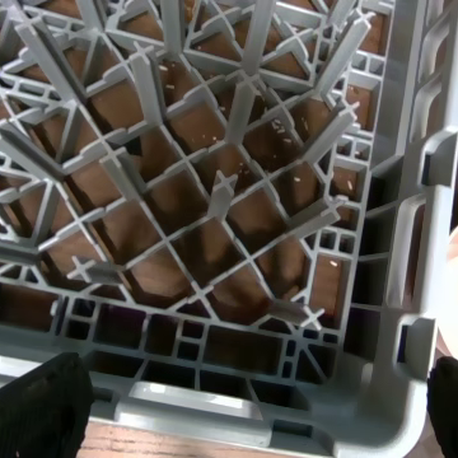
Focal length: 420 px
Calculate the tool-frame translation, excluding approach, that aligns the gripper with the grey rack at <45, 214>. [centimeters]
left by 13.3 centimeters and down by 3.2 centimeters
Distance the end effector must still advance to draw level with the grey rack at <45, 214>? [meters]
0.163 meters
